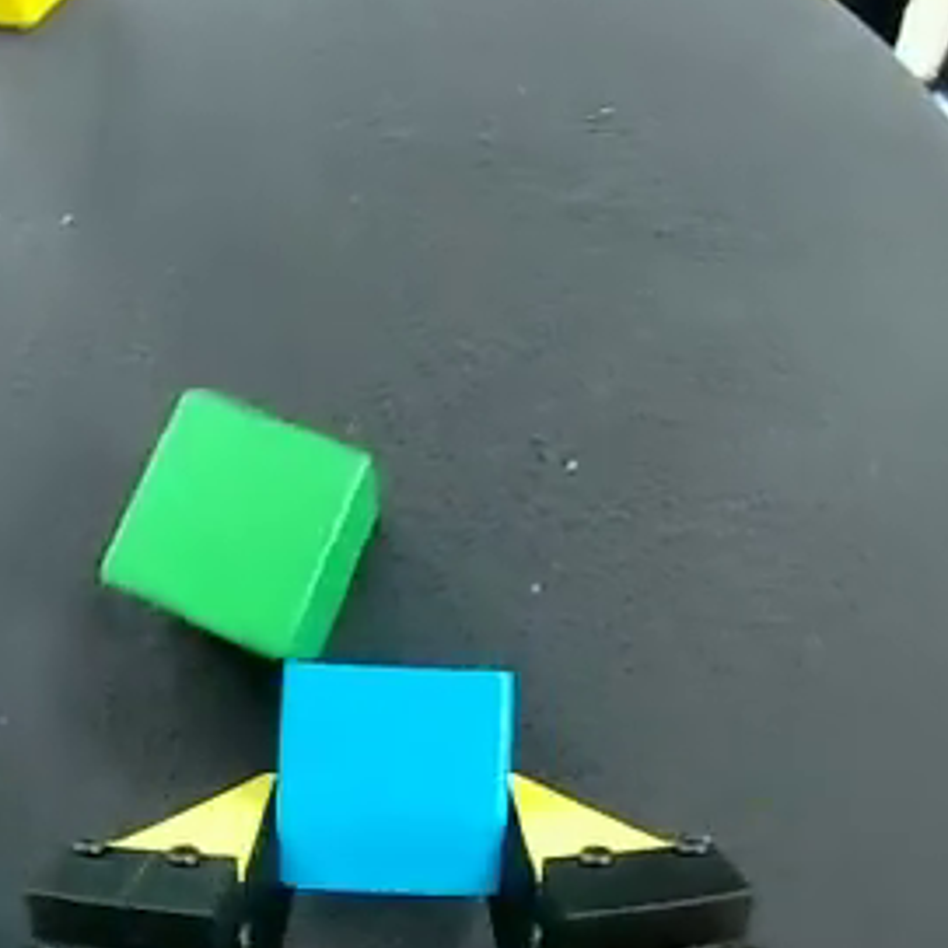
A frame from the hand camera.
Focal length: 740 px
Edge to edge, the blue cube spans 3.0 centimetres.
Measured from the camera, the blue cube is 8.9 centimetres away.
